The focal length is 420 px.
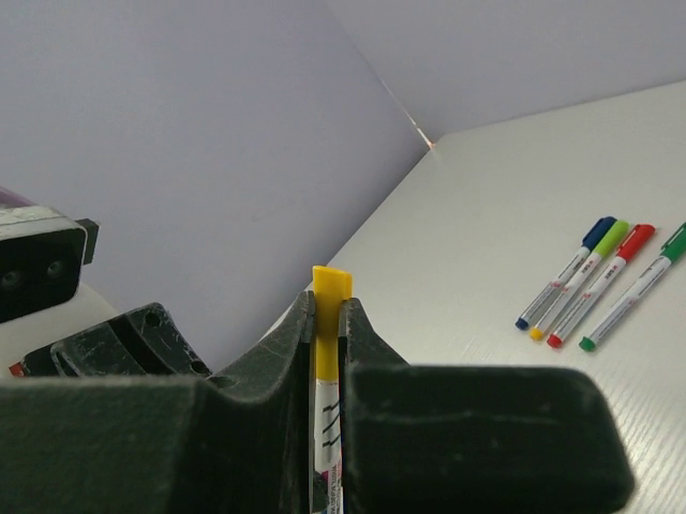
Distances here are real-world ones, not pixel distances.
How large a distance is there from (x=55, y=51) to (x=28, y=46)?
0.101 feet

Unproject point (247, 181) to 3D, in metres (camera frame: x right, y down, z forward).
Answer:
(-0.188, -0.131, 0.762)

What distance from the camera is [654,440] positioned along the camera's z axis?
25.9cm

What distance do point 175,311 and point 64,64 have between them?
0.414 metres

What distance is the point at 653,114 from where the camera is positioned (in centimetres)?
48.0

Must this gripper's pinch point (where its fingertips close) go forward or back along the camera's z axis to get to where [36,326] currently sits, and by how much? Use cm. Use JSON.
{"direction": "forward", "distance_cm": 3.2}

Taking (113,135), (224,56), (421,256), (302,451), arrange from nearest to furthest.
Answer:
(302,451)
(421,256)
(113,135)
(224,56)

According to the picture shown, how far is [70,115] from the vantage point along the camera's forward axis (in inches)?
24.77

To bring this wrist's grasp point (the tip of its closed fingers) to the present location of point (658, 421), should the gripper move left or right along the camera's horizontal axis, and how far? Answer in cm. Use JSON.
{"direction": "right", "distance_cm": 19.9}

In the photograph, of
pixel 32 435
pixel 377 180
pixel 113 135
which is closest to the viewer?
pixel 32 435

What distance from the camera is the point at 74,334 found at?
17.4cm

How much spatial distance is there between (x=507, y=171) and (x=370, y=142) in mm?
341

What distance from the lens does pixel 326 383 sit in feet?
0.497

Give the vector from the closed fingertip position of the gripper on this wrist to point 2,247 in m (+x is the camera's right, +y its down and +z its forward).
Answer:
(-0.132, -0.019, 0.012)

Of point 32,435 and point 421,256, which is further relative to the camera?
point 421,256

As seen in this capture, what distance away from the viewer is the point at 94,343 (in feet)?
0.577

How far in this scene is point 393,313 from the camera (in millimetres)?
542

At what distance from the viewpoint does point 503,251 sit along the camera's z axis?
1.596ft

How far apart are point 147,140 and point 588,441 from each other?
766 millimetres

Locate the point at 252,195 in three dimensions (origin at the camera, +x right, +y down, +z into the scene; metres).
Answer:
(-0.180, -0.107, 0.770)

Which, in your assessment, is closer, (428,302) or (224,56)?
(428,302)

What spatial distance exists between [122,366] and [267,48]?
2.340 feet

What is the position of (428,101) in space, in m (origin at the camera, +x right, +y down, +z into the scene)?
(0.150, -0.298, 0.818)

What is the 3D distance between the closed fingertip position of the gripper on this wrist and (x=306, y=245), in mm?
683

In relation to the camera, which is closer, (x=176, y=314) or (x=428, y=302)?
(x=428, y=302)

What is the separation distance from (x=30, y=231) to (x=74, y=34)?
0.620 m

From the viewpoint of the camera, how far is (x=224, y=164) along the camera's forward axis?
0.741 metres
